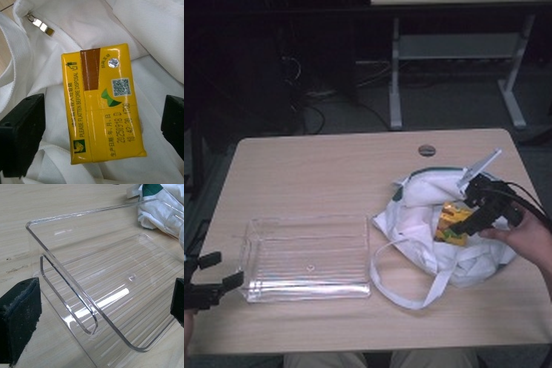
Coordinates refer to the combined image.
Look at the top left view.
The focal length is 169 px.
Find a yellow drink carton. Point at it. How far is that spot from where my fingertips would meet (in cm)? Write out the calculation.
Where the fingertips would meet: pixel (100, 101), depth ≈ 11.2 cm
Yellow drink carton: pixel (103, 104), depth ≈ 9.0 cm
Ahead = object depth − fingertip depth = 9.0 − 11.2 = -2.2 cm
Right of the fingertips ≈ 0.0 cm
Down from the fingertips ≈ 0.1 cm
Straight-line distance = √(ahead² + right² + down²) = √((-2.2)² + 0.0² + 0.1²) = 2.2 cm
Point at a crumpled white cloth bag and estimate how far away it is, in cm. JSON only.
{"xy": [175, 45], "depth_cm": 17.9}
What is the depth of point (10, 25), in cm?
15.3
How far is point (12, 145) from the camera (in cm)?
6.6
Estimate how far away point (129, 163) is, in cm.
18.5
